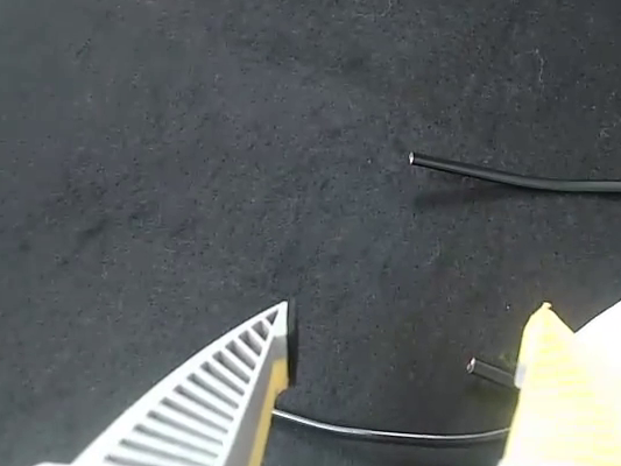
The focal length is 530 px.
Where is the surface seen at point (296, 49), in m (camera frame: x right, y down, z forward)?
(-0.006, -0.081, 0.233)

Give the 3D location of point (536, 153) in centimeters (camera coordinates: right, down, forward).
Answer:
(8.7, -3.1, 20.3)

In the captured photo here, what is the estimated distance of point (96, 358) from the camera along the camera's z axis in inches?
7.49

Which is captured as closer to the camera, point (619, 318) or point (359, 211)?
point (619, 318)

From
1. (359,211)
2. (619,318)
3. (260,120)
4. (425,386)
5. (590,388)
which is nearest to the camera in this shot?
(590,388)

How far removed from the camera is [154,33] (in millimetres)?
245

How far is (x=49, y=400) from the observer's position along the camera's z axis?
0.186 m

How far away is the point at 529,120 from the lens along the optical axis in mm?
209

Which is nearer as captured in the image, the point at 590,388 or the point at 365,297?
the point at 590,388

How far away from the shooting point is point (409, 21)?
9.19 inches

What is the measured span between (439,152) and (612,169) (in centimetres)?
6.4

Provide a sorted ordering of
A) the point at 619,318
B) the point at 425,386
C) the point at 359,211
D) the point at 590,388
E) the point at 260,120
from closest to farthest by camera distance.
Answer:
the point at 590,388
the point at 619,318
the point at 425,386
the point at 359,211
the point at 260,120

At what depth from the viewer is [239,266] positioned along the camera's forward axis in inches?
7.79

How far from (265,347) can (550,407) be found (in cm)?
5.3

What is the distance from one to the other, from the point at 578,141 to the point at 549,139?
0.035 ft

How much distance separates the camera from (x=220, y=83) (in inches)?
9.08

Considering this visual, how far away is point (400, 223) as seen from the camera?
19.7cm

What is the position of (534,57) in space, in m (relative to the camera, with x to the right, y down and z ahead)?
(0.094, -0.073, 0.220)

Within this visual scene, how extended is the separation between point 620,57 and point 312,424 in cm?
19.0

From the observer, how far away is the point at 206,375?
98 mm

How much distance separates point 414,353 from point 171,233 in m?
0.101

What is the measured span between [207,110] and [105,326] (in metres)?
0.097

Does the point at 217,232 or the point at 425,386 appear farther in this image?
the point at 217,232
